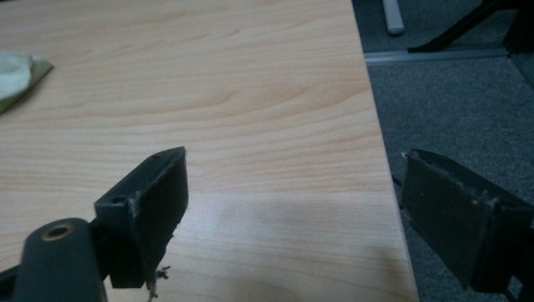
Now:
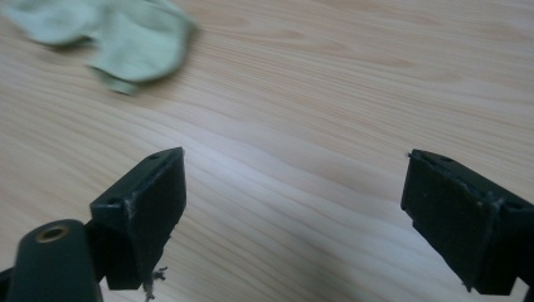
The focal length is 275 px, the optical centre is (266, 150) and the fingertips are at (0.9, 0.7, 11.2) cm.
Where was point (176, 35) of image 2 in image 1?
[24, 69]
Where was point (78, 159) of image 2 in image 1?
out of view
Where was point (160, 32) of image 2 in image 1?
[11, 72]
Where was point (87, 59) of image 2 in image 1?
out of view
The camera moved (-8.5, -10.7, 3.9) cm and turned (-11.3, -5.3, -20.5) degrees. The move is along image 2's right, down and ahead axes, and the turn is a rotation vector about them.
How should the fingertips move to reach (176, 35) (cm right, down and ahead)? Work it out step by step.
In image 1: (24, 69)
Lens distortion: small
Corrected for the turn = (24, 69) rotated by (11.3, 5.3, 20.5) degrees = (96, -67)
Shift in y = -67 − 35 = -102 px
Pixels from centre = -67 − 150 = -217 px
Depth = (focal length × move down − pixels from centre × move ahead) / shift = (275 × (-10.7) − (-217) × 3.9) / (-102) = (-2942.5 − (-846.3)) / (-102) = -2096.2 / (-102) = 20.6 cm
Right of the camera = (x − centre x) × depth / focal length = (176 − 266) × 20.6 / 275 = -6.7 cm
Down from the camera = (y − centre y) × depth / focal length = (35 − 150) × 20.6 / 275 = -8.6 cm
From the fingertips = (right, down, depth) − fingertips = (-6.7, -8.6, 20.6) − (0.9, 0.7, 11.2) = (-7.6, -9.3, 9.4) cm
Between the fingers? no
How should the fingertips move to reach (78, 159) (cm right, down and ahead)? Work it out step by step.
In image 1: out of view, so can't triangulate
Depth by eye ≈ 16.8 cm
Right of the camera = (x − centre x) × depth / focal length = (78 − 266) × 16.8 / 275 = -11.5 cm
Down from the camera = (y − centre y) × depth / focal length = (159 − 150) × 16.8 / 275 = 0.5 cm
From the fingertips = (right, down, depth) − fingertips = (-11.5, 0.5, 16.8) − (0.9, 0.7, 11.2) = (-12.4, -0.2, 5.6) cm
Between the fingers? no
